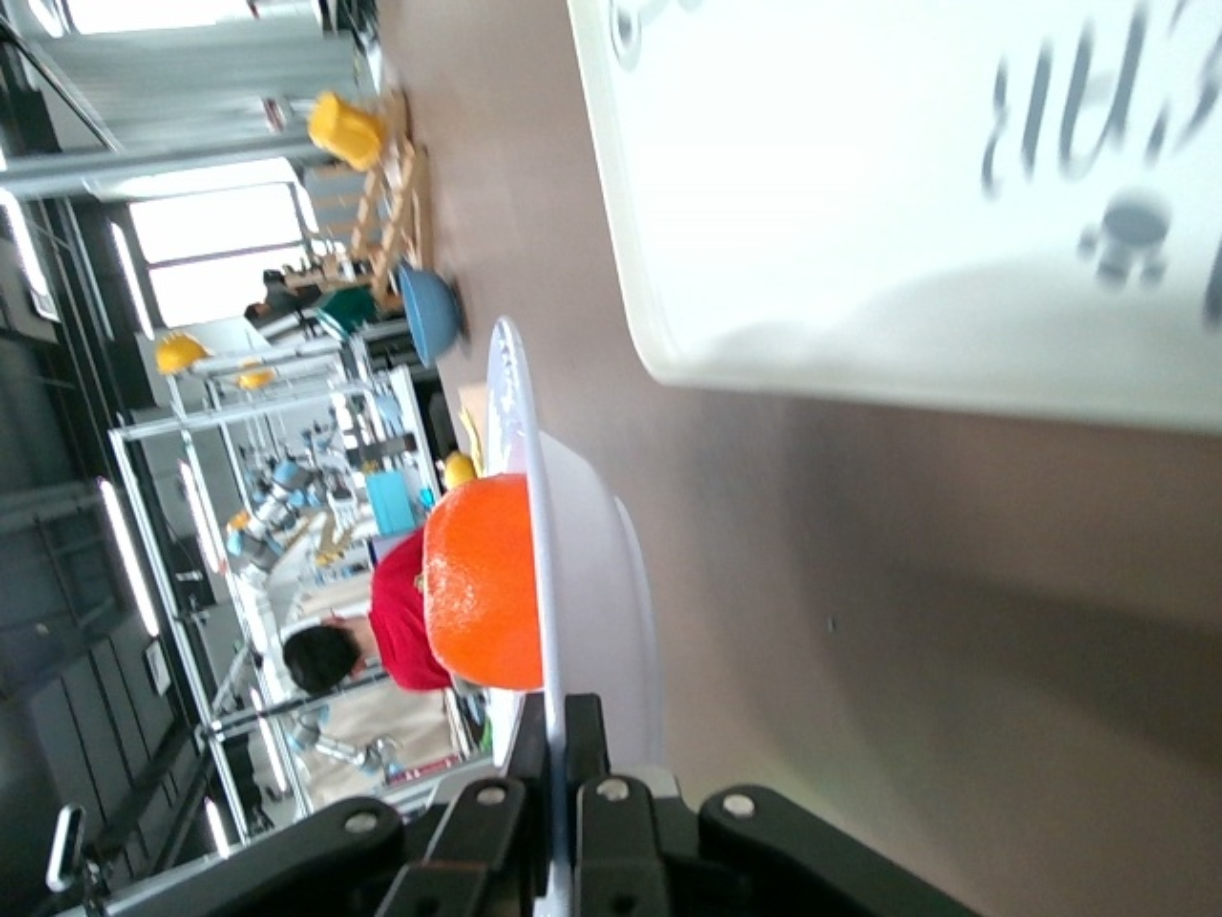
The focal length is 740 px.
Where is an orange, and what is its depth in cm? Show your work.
Location: (482, 610)
Edges: (471, 483), (487, 685)
Size in the image = sqrt((487 - 471)^2 + (685 - 483)^2) = 203 px
Actual size: about 6.1 cm
Distance = focal length * actual size / size in the image = 740 * 6.1 / 203 = 22.2 cm
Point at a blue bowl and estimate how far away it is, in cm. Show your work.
Location: (430, 304)
Edges: (422, 269), (442, 353)
Size in the image = sqrt((442 - 422)^2 + (353 - 269)^2) = 86 px
Actual size: about 11.2 cm
Distance = focal length * actual size / size in the image = 740 * 11.2 / 86 = 96.4 cm
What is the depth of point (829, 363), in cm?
27.1
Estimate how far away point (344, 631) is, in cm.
204.4
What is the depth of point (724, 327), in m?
0.336
